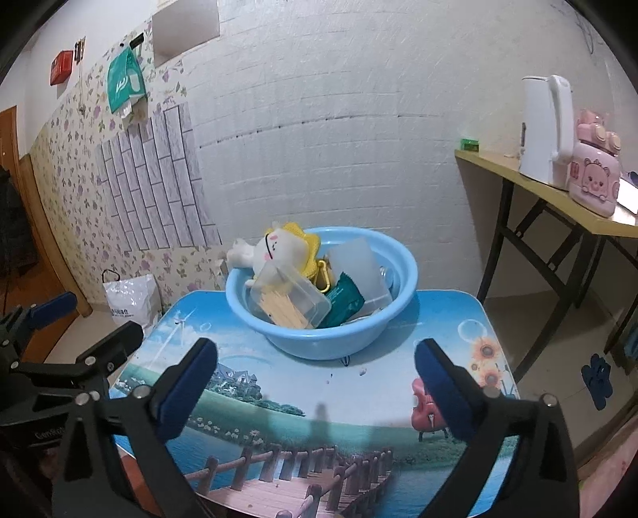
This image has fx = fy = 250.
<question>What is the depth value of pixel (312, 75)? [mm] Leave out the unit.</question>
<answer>575</answer>
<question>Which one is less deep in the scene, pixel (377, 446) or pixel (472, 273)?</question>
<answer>pixel (377, 446)</answer>
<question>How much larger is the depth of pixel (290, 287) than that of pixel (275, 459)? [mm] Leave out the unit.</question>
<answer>106</answer>
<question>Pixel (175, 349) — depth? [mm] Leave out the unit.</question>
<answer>342</answer>
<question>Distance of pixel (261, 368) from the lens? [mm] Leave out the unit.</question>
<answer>302</answer>
